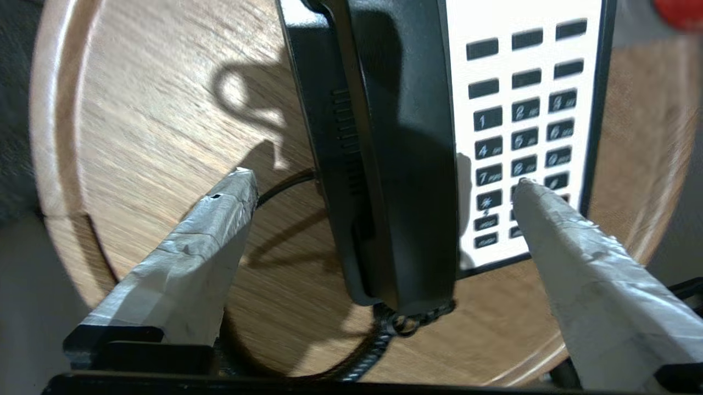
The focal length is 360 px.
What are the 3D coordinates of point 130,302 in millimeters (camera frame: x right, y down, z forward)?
(-51, 23, 82)

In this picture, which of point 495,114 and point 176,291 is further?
point 495,114

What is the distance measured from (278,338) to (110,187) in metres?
0.145

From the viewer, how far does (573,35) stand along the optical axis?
0.491ft

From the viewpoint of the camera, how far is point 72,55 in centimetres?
17.3

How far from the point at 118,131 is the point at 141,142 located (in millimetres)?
12

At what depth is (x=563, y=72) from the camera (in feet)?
0.515

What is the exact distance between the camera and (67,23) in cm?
17.0

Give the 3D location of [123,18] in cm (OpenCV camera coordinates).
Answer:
(-11.1, -8.8, 17.1)

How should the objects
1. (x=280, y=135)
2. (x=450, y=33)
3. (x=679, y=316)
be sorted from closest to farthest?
1. (x=679, y=316)
2. (x=450, y=33)
3. (x=280, y=135)

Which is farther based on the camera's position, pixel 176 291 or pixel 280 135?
pixel 280 135

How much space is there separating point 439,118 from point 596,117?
0.303 feet

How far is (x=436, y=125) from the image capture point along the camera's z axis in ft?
0.439

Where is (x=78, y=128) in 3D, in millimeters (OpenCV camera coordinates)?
(-146, -39, 188)

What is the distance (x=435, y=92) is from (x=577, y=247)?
6.8 cm

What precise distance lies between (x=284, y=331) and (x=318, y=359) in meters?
0.039

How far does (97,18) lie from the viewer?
16.6 cm

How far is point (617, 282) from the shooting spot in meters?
0.087

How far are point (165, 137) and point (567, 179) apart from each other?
0.215 metres

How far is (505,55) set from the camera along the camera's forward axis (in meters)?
0.148

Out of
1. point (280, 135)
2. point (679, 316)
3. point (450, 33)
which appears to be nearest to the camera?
point (679, 316)

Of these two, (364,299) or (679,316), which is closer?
(679,316)

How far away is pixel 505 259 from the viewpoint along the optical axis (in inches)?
8.25
